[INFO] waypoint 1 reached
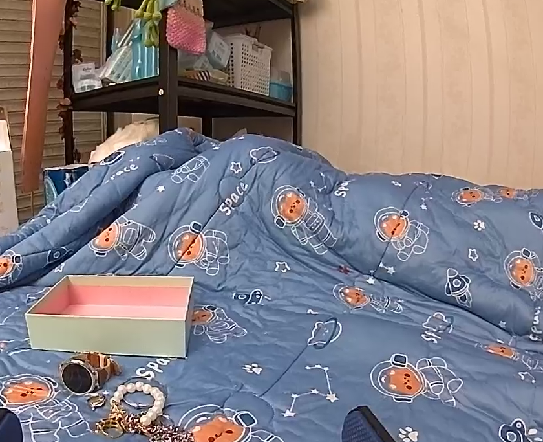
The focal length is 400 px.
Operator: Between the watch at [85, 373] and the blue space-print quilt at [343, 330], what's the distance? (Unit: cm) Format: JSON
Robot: {"answer_cm": 32.1}
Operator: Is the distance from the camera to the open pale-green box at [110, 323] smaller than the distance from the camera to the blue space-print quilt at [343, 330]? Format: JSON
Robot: {"answer": true}
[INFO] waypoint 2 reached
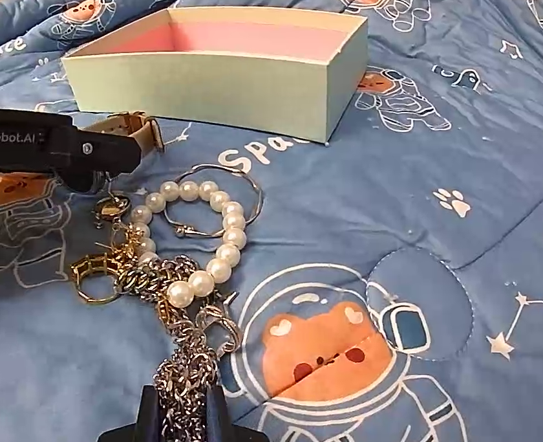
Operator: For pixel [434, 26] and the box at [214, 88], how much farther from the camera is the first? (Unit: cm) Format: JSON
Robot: {"answer_cm": 12.9}
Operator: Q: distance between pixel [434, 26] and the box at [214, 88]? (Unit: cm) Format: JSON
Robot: {"answer_cm": 27.9}
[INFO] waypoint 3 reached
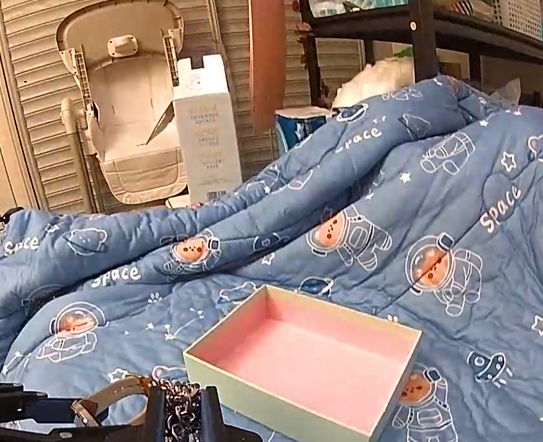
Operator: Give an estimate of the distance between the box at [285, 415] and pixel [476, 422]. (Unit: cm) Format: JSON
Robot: {"answer_cm": 19.8}
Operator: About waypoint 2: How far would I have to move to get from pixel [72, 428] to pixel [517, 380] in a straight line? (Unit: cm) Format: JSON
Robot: {"answer_cm": 16.3}
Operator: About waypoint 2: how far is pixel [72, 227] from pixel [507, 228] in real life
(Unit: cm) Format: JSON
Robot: {"answer_cm": 22.3}
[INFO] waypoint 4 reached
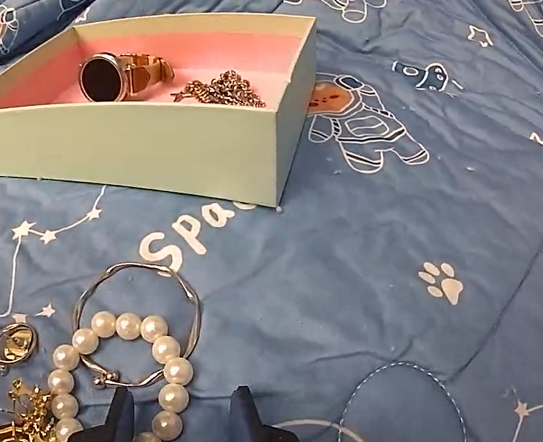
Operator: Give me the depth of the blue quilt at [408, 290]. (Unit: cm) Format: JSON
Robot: {"answer_cm": 15.3}
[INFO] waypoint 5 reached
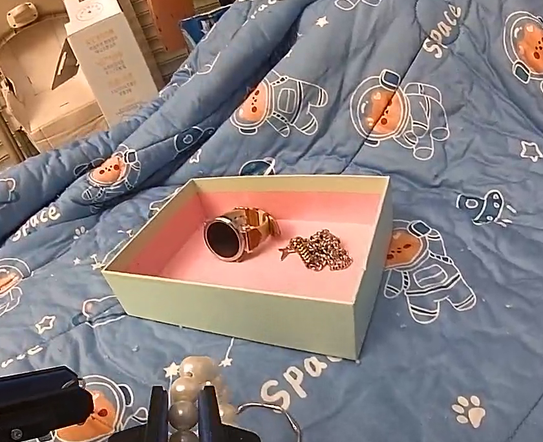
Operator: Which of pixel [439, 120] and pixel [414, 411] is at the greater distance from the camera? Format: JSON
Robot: {"answer": "pixel [439, 120]"}
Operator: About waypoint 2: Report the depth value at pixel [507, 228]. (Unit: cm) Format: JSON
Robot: {"answer_cm": 18.7}
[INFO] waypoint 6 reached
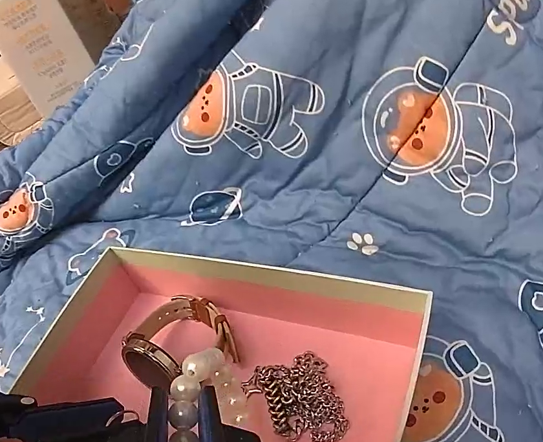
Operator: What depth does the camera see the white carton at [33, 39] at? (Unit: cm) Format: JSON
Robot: {"answer_cm": 45.1}
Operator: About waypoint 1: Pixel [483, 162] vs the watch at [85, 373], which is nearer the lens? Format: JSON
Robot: {"answer": "watch at [85, 373]"}
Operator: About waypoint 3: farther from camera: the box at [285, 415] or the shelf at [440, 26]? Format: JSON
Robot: {"answer": "shelf"}
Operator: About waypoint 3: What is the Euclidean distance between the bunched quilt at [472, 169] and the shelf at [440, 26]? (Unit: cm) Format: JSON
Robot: {"answer_cm": 44.0}
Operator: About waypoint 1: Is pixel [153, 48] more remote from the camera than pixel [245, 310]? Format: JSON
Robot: {"answer": true}
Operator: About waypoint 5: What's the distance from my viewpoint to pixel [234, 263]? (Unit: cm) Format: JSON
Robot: {"answer_cm": 34.5}
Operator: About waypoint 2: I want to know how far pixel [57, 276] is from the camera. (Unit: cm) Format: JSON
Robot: {"answer_cm": 15.0}
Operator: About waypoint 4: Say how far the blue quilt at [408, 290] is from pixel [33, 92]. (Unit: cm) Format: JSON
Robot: {"answer_cm": 27.9}
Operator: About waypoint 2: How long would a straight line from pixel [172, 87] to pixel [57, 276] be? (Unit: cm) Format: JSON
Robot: {"answer_cm": 14.7}
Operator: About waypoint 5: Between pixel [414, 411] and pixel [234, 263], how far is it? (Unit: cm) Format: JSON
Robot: {"answer_cm": 19.9}
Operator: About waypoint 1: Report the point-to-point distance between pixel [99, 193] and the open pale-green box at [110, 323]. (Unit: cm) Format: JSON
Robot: {"answer_cm": 34.8}
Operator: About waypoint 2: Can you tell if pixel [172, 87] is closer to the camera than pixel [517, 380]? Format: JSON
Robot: {"answer": false}
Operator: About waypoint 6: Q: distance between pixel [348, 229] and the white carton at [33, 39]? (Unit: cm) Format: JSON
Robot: {"answer_cm": 49.6}
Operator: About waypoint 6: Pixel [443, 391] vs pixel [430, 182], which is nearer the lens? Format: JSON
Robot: {"answer": "pixel [443, 391]"}
